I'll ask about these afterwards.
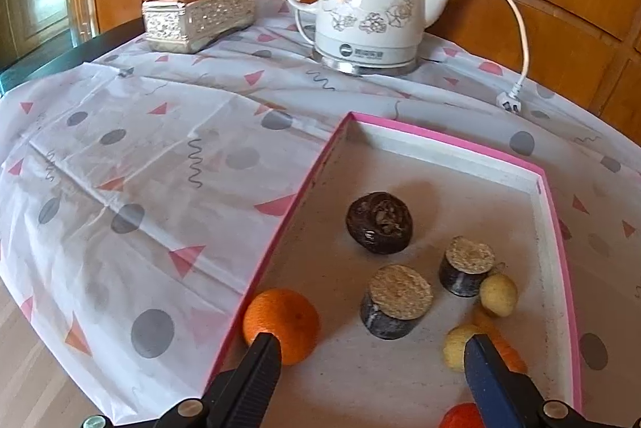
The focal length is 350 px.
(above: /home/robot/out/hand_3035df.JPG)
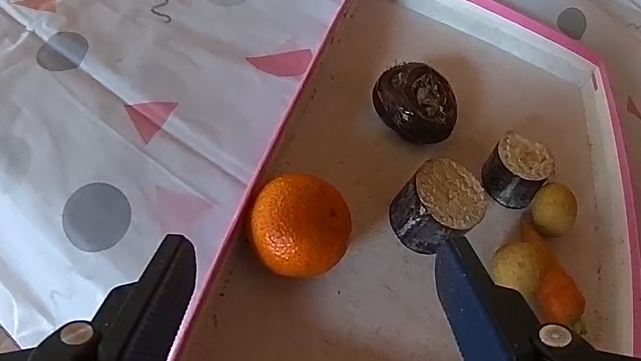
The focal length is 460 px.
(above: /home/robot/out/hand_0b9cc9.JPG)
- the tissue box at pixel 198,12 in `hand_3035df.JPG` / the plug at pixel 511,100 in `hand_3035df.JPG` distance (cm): 45.6
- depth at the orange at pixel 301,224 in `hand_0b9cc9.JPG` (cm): 14.9
